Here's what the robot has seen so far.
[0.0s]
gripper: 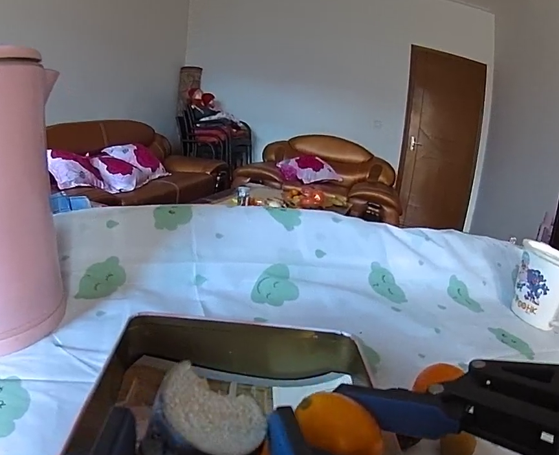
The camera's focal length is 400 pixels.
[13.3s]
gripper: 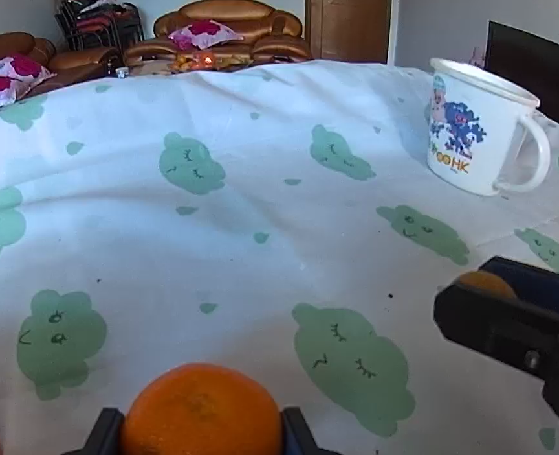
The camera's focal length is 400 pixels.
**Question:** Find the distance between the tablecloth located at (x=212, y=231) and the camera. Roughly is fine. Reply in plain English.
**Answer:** 22 centimetres, roughly.

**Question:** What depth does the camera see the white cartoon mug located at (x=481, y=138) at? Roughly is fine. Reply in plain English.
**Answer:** 28 centimetres.

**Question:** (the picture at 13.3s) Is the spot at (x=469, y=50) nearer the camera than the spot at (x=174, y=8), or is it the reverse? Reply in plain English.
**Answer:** The spot at (x=469, y=50) is closer.

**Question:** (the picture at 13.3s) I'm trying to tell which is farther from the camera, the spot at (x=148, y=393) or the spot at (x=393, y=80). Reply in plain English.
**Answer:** The spot at (x=393, y=80) is more distant.

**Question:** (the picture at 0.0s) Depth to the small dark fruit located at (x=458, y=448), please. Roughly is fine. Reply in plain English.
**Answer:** Around 20 centimetres.

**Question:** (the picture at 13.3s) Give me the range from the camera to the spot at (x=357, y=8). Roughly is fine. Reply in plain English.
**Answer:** I'd say 365 centimetres.

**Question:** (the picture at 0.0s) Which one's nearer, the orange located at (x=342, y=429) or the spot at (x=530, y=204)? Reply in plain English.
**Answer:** The orange located at (x=342, y=429), it seems.

